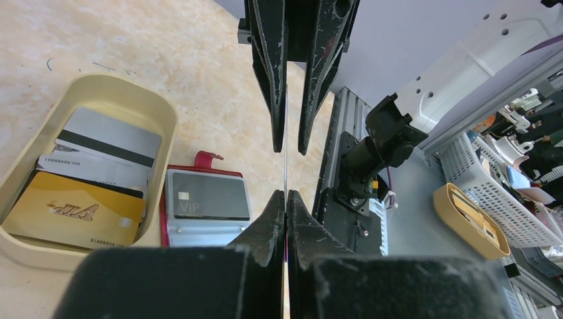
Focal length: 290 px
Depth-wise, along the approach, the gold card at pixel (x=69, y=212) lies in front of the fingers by 3 cm.
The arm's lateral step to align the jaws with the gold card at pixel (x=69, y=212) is 17 cm to the left.
